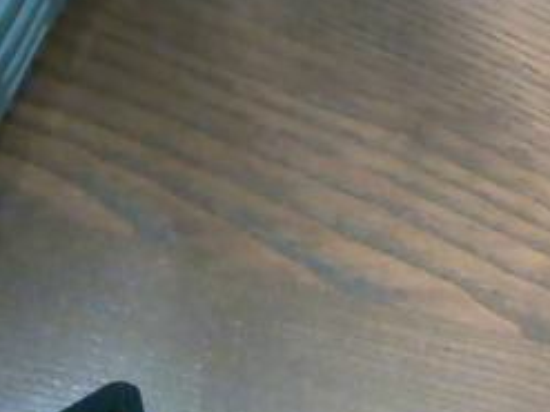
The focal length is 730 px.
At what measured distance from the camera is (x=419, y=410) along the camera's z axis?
28.8cm

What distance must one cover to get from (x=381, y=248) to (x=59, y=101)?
0.436 feet

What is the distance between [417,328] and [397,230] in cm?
4.1

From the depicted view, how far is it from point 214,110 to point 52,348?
10.2 centimetres

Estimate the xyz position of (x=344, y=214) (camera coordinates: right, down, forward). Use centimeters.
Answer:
(2.9, 0.4, 29.4)

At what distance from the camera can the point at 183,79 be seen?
0.955 ft

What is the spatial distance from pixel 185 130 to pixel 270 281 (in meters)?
0.07

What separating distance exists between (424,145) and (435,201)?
2.4 centimetres

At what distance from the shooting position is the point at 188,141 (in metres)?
0.29

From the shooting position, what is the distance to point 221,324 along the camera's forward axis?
28.1 centimetres

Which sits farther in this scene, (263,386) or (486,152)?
(486,152)

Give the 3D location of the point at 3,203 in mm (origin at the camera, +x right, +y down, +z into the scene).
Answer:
(-91, -1, 276)

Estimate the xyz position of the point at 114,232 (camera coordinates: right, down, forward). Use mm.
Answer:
(-56, 9, 280)

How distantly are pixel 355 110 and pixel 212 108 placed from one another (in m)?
0.06

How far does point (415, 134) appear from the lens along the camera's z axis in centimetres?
30.3

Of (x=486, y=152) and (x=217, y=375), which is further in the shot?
(x=486, y=152)

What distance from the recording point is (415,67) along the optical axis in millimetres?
307

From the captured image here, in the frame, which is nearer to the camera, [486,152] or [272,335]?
[272,335]

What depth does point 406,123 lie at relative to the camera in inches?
11.93

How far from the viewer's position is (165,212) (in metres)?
0.28

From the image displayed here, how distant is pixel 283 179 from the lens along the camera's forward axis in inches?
11.50
